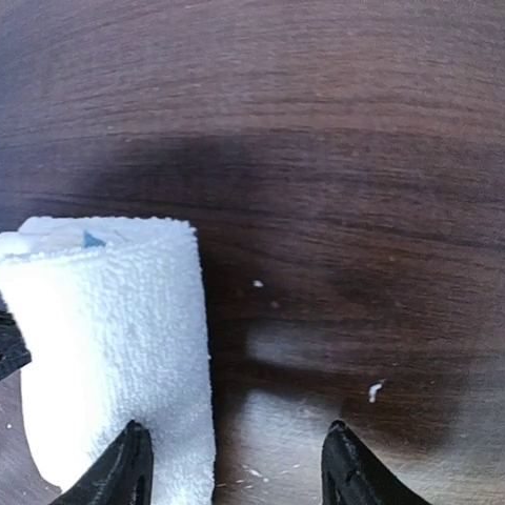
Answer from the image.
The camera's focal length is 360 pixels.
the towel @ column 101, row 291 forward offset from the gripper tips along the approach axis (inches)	0.4
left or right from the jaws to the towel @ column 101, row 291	left
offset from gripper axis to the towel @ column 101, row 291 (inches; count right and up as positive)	[-1.3, 1.7]
